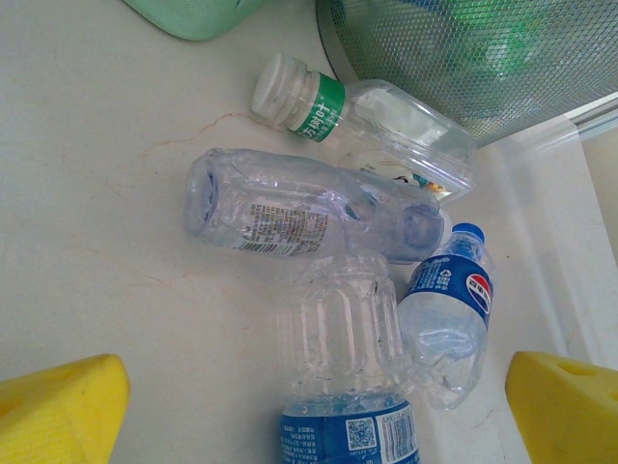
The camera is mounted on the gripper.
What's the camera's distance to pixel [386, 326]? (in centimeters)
~18.4 cm.
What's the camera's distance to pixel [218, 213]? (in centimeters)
~16.2 cm.
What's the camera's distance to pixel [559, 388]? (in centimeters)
~7.5 cm.
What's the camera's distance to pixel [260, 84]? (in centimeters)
~23.2 cm.
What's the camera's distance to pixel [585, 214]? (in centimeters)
~60.5 cm.
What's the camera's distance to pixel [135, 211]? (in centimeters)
~18.2 cm.
